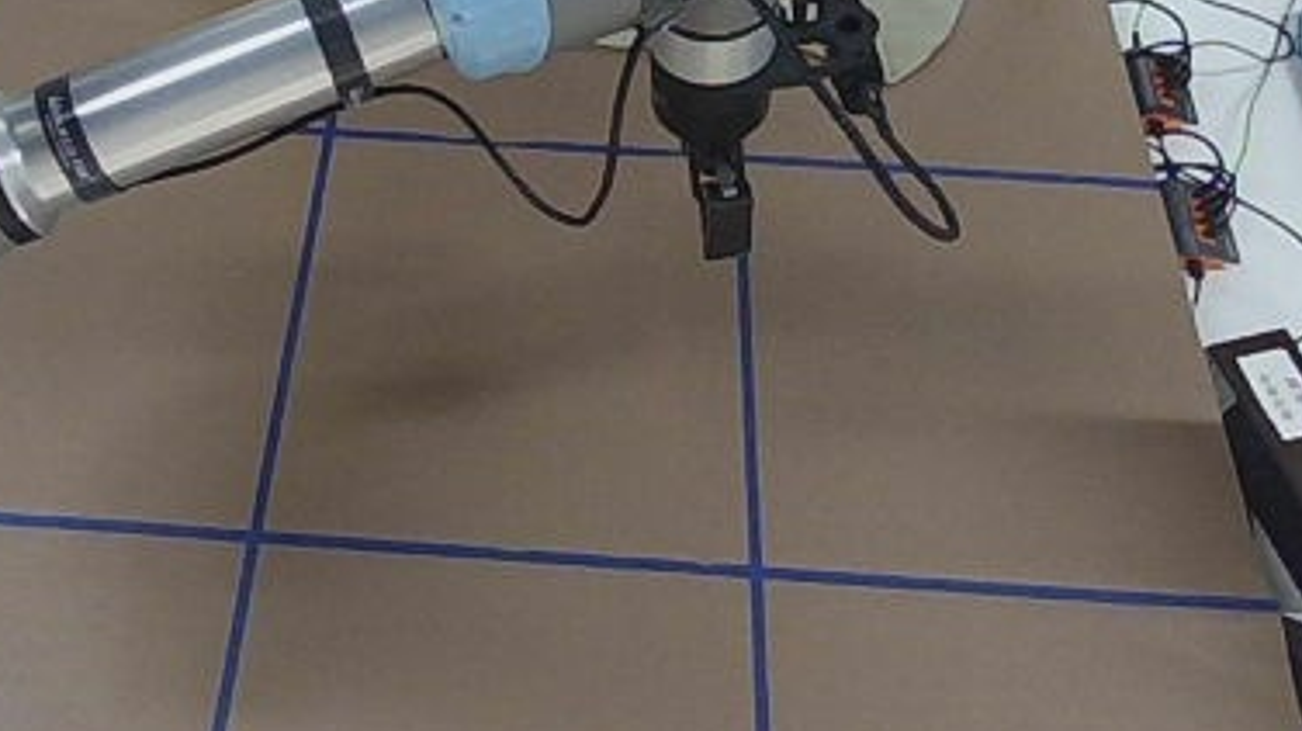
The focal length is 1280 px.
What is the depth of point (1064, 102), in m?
1.278
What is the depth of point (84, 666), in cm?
96.6
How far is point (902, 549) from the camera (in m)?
1.018
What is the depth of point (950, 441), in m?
1.072
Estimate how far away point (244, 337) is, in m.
1.125
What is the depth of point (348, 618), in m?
0.985
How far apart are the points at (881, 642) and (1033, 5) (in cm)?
71.0
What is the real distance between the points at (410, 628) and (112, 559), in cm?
24.3
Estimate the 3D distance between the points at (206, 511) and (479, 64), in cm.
55.1
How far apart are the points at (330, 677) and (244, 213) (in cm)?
43.1
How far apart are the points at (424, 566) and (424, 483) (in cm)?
7.0
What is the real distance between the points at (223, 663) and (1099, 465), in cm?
72.2
